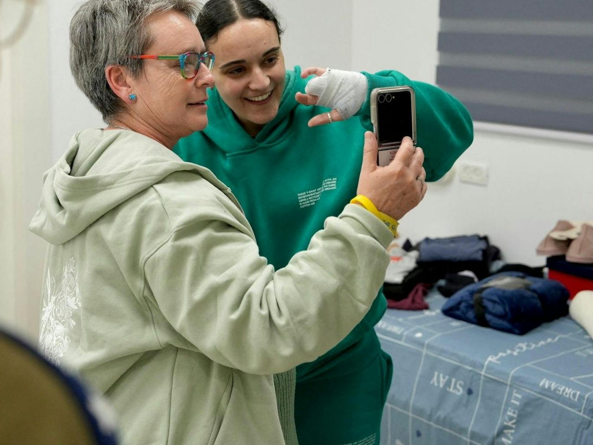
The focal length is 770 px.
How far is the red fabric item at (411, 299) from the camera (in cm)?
296.9
